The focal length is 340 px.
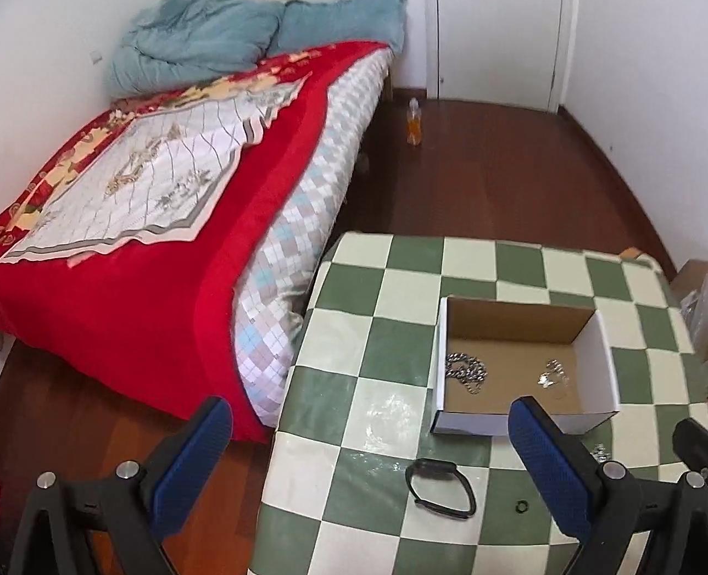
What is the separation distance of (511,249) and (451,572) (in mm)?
422

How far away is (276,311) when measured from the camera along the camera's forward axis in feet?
1.383

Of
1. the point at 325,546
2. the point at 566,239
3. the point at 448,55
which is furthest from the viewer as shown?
the point at 448,55

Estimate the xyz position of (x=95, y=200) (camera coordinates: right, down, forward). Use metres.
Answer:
(-0.700, -0.241, 0.689)

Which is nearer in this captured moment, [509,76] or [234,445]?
[234,445]

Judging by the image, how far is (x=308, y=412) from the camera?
338mm

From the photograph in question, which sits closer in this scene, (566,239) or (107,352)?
(107,352)

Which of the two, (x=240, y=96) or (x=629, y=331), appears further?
(x=240, y=96)

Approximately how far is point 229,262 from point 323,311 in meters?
0.139

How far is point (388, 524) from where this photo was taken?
0.841ft

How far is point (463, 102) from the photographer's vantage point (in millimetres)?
1923

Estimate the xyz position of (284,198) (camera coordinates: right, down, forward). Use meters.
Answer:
(-0.115, -0.148, 0.539)

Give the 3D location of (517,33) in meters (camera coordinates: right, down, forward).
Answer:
(0.986, -1.599, 1.468)

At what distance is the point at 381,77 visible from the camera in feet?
3.713

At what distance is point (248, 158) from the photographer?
595 millimetres

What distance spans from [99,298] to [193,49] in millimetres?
1523

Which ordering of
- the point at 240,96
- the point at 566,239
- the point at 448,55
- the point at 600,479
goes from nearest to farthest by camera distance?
the point at 600,479
the point at 240,96
the point at 566,239
the point at 448,55

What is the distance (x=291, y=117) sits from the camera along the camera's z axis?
71.2 centimetres

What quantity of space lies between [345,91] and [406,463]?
3.221ft

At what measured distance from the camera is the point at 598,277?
1.331 ft

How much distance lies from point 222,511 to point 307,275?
2.033ft

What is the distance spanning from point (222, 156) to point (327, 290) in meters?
0.421

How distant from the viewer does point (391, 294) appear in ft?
1.397
